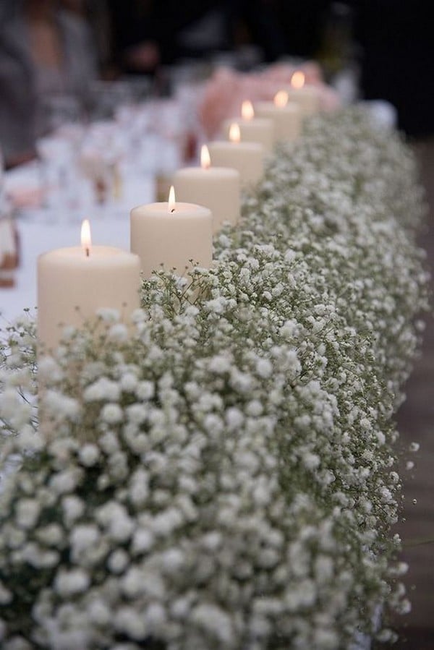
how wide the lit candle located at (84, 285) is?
Approx. 0.08 metres.
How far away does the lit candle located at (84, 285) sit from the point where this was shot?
Approx. 1.38 metres.
